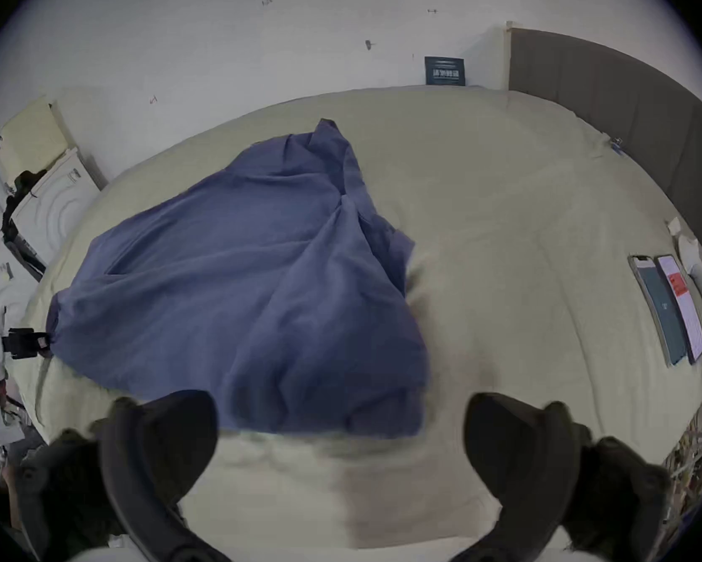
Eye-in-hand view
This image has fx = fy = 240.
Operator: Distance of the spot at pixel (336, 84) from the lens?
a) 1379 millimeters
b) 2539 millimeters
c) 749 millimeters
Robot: c) 749 millimeters
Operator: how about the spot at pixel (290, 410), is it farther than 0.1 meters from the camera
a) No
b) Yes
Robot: b) Yes
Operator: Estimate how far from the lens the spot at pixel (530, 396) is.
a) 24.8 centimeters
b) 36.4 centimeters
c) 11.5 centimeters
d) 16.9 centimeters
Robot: c) 11.5 centimeters
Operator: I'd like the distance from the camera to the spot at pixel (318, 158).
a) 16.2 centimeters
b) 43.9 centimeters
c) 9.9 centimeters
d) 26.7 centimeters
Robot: d) 26.7 centimeters
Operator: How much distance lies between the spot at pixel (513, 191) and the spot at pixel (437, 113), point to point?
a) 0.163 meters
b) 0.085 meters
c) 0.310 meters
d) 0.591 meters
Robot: c) 0.310 meters
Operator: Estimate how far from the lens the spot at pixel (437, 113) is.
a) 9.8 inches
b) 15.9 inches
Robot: b) 15.9 inches
